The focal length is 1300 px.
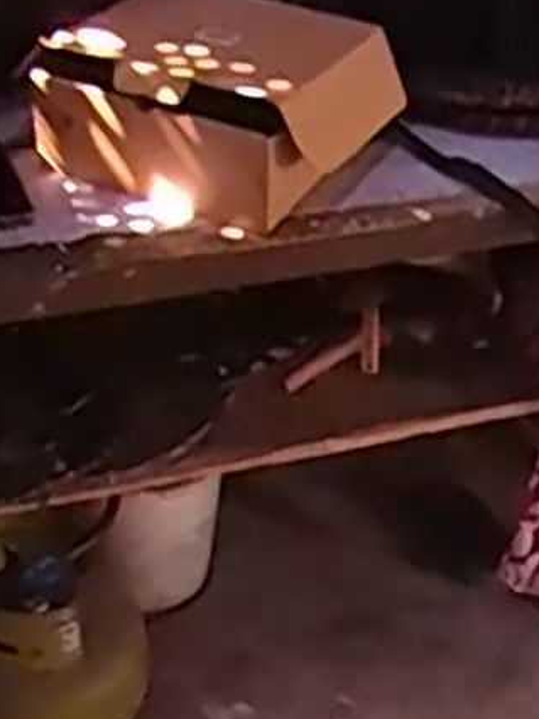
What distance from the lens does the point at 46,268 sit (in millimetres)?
1196

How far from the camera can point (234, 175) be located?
1223 millimetres

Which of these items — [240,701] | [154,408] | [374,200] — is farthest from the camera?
[240,701]

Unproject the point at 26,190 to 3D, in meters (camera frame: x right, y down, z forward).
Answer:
(-0.232, -0.160, 1.265)

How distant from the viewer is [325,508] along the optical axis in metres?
1.99

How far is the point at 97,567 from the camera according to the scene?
5.335 ft

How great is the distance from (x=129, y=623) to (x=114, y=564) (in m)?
0.08

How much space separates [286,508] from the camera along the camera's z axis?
1991 mm

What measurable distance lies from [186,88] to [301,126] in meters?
0.11

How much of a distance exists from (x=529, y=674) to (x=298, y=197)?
914 millimetres

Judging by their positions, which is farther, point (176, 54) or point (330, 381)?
point (330, 381)

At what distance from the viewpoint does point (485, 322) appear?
1549 millimetres

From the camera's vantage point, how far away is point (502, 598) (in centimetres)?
182.1

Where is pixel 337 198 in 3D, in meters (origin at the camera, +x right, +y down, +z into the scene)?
(0.069, -0.162, 1.343)

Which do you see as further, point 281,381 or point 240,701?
point 240,701

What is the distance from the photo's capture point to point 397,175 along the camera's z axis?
4.456 feet

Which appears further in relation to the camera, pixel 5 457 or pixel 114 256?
pixel 5 457

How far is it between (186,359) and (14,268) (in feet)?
1.11

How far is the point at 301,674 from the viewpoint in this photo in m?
1.78

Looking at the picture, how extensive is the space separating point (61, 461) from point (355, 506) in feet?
2.34

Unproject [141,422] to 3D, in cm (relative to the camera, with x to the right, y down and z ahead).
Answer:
(-14.8, 7.3, 149.9)

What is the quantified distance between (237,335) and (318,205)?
0.794 ft

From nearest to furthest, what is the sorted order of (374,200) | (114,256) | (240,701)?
(114,256)
(374,200)
(240,701)
